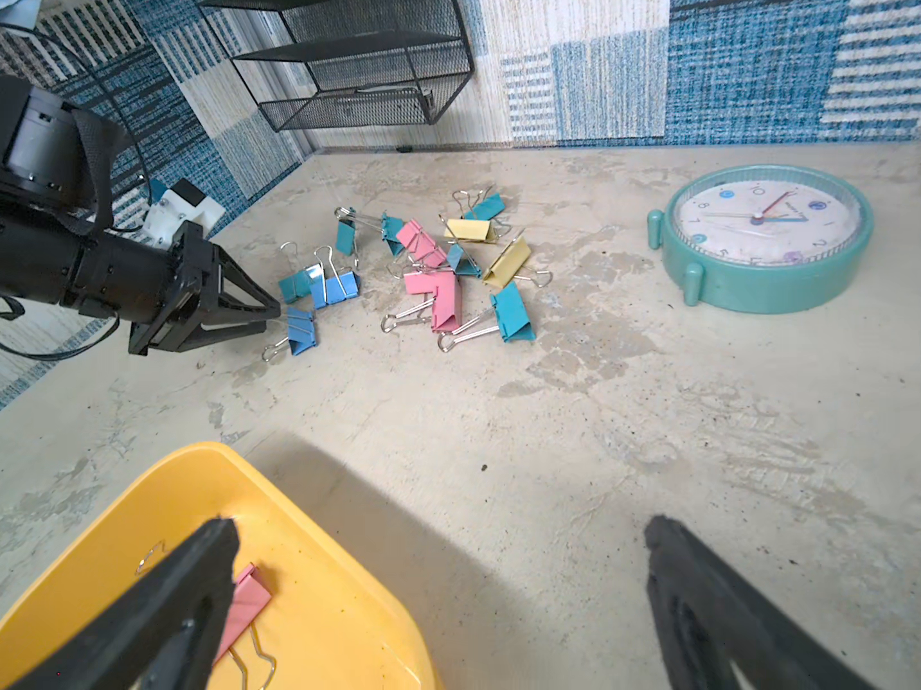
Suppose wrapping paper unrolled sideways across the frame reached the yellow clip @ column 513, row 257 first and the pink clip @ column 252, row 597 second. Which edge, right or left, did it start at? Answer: right
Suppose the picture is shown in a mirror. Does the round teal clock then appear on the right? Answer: no
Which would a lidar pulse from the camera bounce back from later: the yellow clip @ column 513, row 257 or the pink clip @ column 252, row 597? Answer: the yellow clip
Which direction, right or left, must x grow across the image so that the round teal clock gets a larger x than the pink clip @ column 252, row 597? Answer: right
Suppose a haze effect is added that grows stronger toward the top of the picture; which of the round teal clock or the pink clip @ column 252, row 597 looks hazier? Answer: the round teal clock
